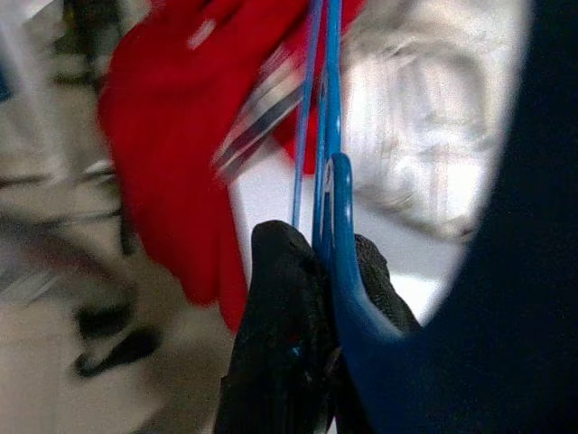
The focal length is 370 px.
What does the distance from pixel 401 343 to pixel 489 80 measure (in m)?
0.276

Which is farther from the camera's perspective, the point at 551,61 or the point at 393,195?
the point at 393,195

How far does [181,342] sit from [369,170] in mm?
751

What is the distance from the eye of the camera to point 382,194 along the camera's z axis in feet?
0.817

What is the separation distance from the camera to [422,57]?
289mm

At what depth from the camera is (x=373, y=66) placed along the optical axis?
11.19 inches

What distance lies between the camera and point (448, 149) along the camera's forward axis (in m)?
0.245

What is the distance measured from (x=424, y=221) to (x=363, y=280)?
0.196 m

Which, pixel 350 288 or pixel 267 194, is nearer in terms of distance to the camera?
pixel 350 288

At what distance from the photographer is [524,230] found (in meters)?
0.052

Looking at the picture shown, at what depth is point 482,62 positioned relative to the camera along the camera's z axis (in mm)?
280

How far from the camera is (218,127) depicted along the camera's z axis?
291mm

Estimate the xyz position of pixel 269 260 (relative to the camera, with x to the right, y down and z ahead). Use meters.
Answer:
(-0.004, 0.010, 0.074)

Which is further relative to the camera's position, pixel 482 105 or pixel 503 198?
pixel 482 105

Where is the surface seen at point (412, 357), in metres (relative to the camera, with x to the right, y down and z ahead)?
(0.019, 0.022, 0.056)

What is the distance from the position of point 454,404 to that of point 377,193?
0.206 meters

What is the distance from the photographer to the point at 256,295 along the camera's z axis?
6.8 cm
